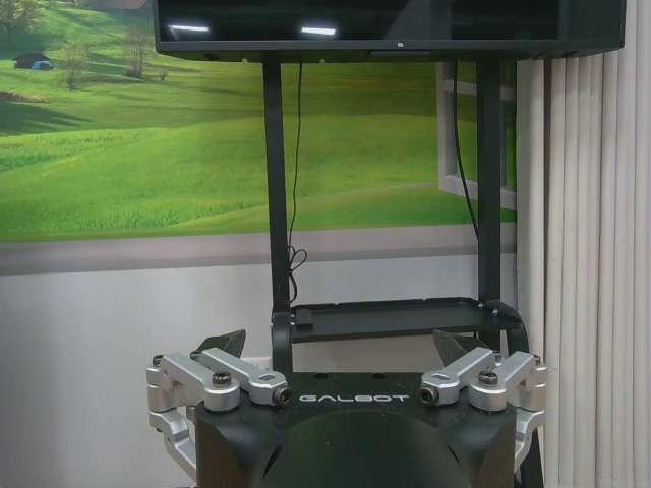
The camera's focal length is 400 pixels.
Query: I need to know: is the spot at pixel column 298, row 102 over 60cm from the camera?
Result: Yes.
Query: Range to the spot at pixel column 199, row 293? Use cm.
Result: 107.6
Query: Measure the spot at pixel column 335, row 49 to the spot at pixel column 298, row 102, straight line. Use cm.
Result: 26.3
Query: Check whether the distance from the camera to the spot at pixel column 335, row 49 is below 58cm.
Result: No.
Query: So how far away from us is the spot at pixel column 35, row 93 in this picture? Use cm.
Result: 101.5
